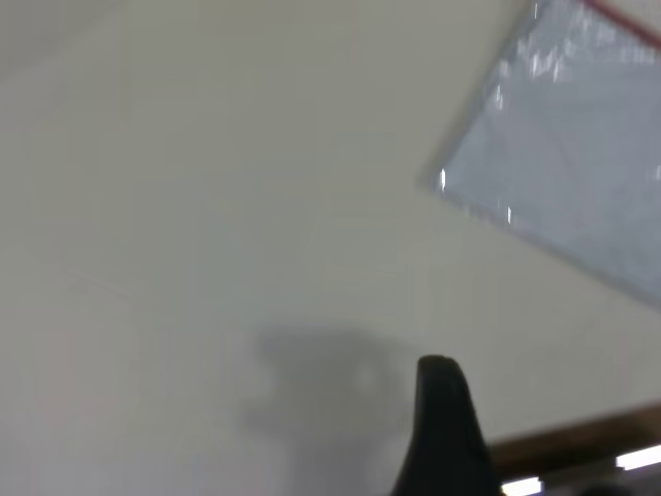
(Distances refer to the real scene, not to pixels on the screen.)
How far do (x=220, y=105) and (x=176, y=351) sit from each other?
228 mm

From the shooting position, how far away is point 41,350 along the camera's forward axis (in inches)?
22.11

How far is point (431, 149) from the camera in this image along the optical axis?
0.579 m

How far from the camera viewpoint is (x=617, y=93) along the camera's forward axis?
0.579 meters

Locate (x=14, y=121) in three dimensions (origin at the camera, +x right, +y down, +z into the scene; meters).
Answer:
(-0.297, -0.124, 0.588)

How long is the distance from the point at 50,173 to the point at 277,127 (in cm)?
21.1

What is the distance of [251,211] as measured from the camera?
575 millimetres

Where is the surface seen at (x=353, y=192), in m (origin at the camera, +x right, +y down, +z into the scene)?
(0.015, -0.057, 0.576)

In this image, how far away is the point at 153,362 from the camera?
1.834 ft

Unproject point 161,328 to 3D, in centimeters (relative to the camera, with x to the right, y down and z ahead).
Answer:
(-15.6, 6.4, 56.3)

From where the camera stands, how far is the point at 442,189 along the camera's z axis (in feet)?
1.883

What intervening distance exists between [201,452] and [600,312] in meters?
0.368

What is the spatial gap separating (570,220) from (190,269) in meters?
0.342

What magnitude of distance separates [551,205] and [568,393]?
16.6 cm

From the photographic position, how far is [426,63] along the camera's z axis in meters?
0.589

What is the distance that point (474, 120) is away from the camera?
58.1 cm

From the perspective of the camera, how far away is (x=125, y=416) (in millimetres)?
554
